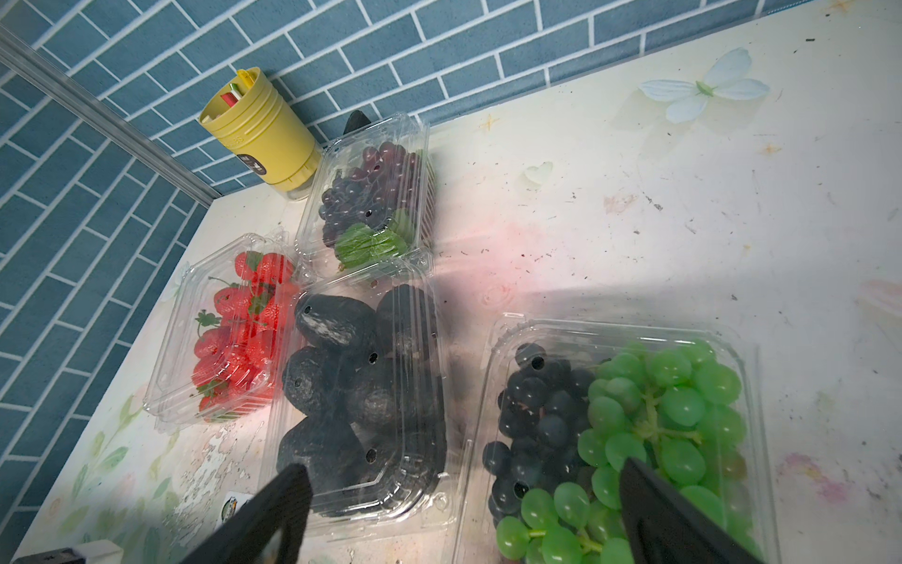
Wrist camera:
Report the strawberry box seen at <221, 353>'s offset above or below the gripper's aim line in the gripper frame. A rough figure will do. For the arm to point straight at the strawberry box seen at <221, 353>, its up/down shift in the gripper frame is 5 in down.
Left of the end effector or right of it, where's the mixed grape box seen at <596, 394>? Right.
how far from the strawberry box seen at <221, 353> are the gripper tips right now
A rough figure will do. About 15 in straight-line.
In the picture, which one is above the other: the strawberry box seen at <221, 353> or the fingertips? In the picture, the strawberry box seen at <221, 353> is above the fingertips.
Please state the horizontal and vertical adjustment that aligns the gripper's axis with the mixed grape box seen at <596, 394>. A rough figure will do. It's 3 in to the right and 2 in down in the gripper's frame.
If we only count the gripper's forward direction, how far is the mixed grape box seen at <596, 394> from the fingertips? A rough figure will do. 3 in ahead.
